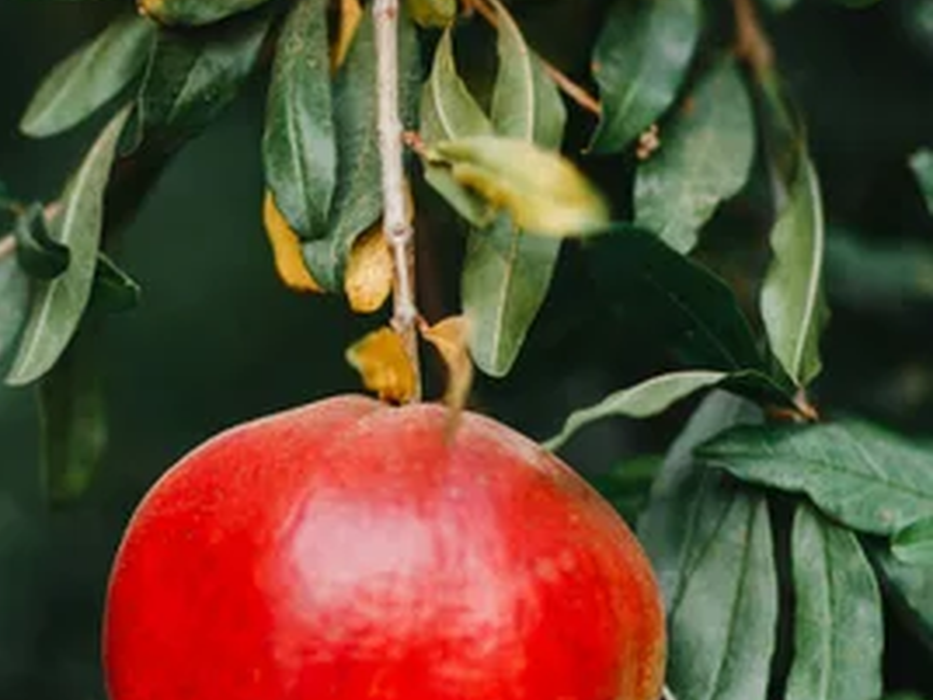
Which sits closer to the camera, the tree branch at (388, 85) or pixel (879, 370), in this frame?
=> The tree branch at (388, 85) sits closer.
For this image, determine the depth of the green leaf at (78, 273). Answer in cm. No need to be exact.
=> It's 56 cm away.
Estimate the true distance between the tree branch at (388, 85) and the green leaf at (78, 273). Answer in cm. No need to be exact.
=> Just about 6 cm.
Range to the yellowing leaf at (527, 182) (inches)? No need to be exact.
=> Roughly 19 in.
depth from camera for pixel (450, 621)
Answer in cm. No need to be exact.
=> About 49 cm.
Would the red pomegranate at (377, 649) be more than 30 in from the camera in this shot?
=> nope
